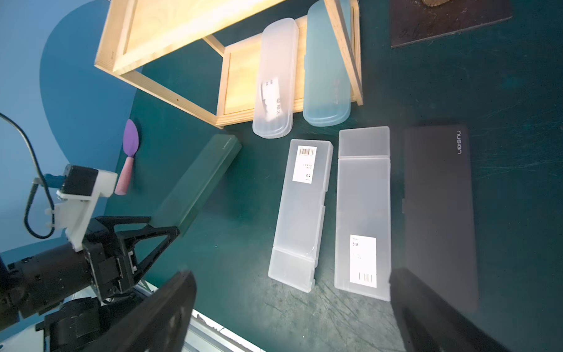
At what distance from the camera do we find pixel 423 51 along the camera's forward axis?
306 millimetres

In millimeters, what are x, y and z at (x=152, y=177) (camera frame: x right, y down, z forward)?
(-340, 1, 563)

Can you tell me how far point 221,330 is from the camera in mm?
384

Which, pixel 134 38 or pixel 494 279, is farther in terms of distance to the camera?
pixel 134 38

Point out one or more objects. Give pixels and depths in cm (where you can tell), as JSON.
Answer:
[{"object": "light blue case", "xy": [327, 63], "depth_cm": 33.5}, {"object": "clear case", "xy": [275, 79]}]

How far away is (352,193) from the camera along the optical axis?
0.300 meters

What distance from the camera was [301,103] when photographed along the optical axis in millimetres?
365

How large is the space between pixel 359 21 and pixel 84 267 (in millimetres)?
521

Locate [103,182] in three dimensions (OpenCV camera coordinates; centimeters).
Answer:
(-22.2, 0.7, 26.8)

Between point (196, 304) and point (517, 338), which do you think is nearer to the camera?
point (517, 338)

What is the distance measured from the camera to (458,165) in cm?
24.5

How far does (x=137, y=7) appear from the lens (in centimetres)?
29.3

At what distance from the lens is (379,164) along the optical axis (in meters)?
0.290

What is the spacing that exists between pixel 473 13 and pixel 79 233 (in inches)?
22.88

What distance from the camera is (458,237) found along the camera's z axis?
239mm

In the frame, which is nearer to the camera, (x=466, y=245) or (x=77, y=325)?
(x=466, y=245)

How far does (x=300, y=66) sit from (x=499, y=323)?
0.424 metres

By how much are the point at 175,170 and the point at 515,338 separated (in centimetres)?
61.6
